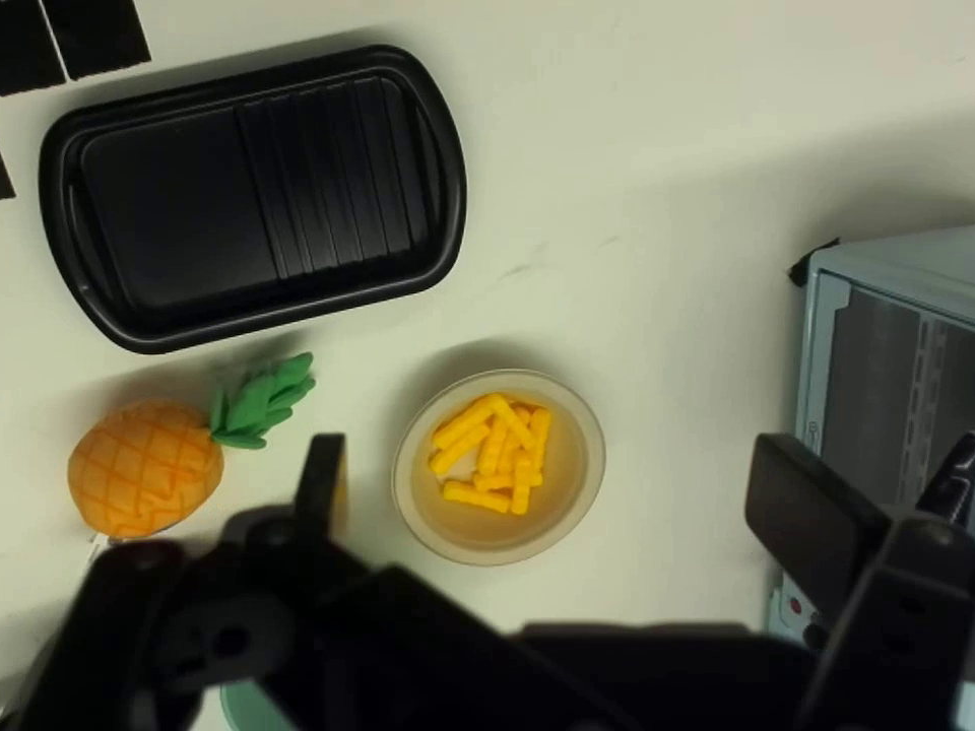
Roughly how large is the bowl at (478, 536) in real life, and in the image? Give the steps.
Real size: about 16.1 cm
Edges: (423, 543), (574, 392)
Size in pixels = sqrt((574 - 423)^2 + (543 - 392)^2) = 214 px
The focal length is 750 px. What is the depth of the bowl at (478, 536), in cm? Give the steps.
Distance from the camera = focal length * real size / size in pixels = 750 * 16.1 / 214 = 56.4 cm
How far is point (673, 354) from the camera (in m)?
0.56
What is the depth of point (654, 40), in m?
0.48
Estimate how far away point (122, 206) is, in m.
0.46
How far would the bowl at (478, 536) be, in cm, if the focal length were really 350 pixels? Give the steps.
Distance from the camera = focal length * real size / size in pixels = 350 * 16.1 / 214 = 26.3 cm
